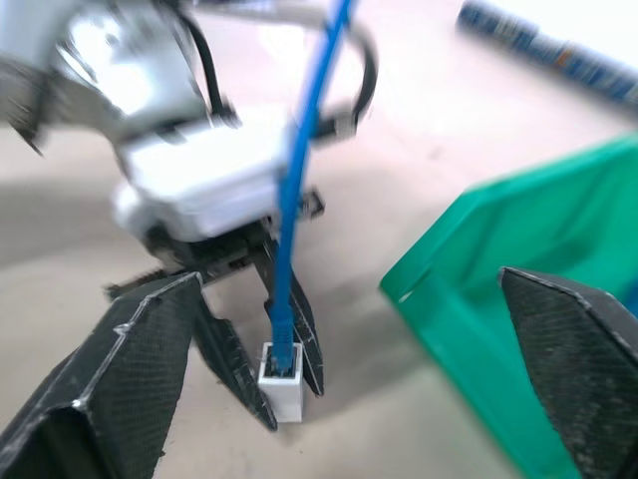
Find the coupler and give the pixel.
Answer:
(280, 388)

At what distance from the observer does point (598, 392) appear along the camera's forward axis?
6.5 cm

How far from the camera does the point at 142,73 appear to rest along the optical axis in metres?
0.156

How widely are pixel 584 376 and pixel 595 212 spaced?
21.5 cm

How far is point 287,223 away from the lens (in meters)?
0.121

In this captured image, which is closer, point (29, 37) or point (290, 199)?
point (290, 199)

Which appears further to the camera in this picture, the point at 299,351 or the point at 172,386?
the point at 299,351

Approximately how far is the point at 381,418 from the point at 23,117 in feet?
0.707

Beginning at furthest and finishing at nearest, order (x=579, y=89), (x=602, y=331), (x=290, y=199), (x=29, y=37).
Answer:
(x=579, y=89) > (x=29, y=37) > (x=290, y=199) > (x=602, y=331)

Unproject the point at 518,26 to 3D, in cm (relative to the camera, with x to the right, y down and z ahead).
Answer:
(27.2, -28.9, 52.3)

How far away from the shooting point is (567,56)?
47.7 cm

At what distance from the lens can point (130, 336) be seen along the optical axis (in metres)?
0.065

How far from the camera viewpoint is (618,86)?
0.432 m

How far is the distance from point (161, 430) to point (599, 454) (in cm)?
7.7

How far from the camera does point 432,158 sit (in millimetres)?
344

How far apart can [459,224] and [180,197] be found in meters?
0.114

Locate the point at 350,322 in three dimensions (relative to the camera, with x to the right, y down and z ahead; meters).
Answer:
(0.019, 0.046, 0.218)

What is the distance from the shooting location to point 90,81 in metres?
0.157
